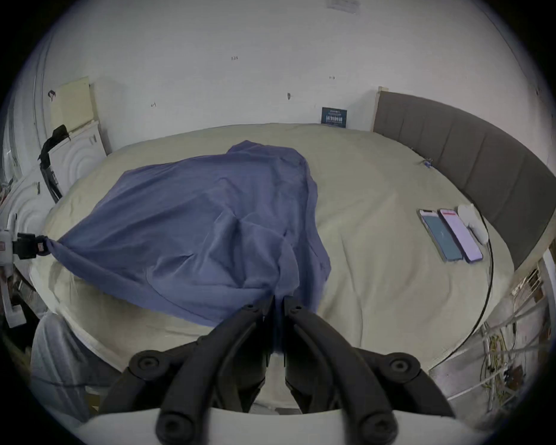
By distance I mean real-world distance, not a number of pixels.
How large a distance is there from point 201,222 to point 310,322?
0.745 ft

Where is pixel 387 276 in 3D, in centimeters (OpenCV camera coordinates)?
(15.2, 7.4, 19.7)

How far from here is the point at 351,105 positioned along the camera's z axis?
88.8 cm

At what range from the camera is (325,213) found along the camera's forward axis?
28.5 cm

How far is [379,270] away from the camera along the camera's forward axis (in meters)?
0.20

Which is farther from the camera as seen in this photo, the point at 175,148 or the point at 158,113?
the point at 158,113

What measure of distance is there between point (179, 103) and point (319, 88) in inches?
36.77

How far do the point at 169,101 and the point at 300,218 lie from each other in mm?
1278

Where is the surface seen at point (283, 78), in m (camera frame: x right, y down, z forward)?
(0.035, -0.880, 0.796)

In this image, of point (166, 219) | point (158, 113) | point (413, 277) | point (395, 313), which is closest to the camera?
point (395, 313)

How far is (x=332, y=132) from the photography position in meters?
0.75

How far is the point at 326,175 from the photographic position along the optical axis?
0.38 m

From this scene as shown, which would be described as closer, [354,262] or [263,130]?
[354,262]

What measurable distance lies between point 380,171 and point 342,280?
1.191 feet

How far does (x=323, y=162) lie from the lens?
0.44 meters

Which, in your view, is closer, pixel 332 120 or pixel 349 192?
pixel 349 192

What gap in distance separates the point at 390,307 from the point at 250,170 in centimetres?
34.8

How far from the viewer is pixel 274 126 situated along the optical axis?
2.789 feet

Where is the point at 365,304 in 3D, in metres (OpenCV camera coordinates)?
(0.106, 0.100, 0.172)

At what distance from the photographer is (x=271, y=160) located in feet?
1.22

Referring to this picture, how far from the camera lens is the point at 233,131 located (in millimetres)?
770

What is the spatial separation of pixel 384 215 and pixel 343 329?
0.23m

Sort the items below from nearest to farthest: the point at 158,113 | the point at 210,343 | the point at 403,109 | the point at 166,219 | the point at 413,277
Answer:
the point at 210,343 → the point at 413,277 → the point at 166,219 → the point at 403,109 → the point at 158,113
